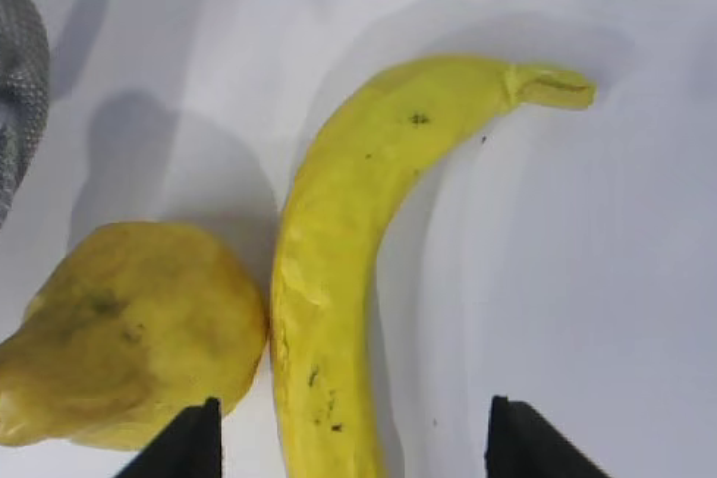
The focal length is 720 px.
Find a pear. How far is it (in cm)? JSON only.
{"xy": [126, 336], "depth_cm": 19.8}
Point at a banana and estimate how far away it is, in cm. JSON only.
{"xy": [340, 314], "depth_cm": 22.3}
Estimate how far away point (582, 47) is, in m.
0.24
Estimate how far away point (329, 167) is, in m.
0.22
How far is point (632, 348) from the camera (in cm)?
25.2
